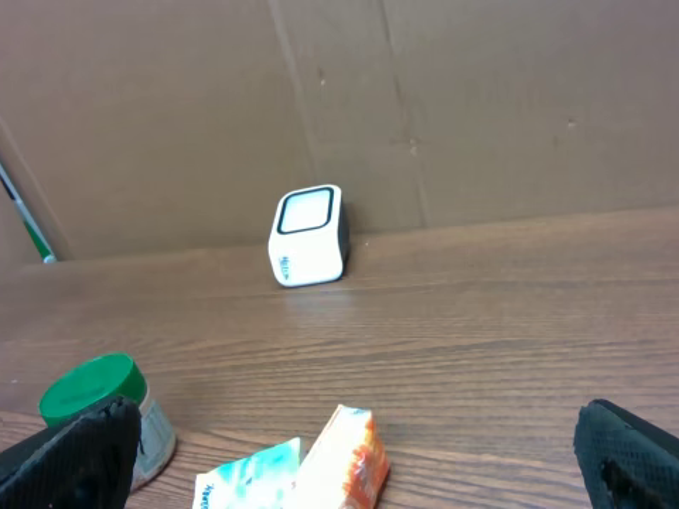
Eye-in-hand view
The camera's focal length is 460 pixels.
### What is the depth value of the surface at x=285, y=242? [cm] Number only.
57.0

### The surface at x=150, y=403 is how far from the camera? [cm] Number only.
35.2

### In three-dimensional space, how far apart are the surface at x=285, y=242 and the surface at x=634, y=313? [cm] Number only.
37.8

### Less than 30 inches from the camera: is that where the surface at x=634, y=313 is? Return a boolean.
True

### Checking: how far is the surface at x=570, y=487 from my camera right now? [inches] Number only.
10.3

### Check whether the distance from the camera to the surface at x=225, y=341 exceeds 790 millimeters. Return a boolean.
False

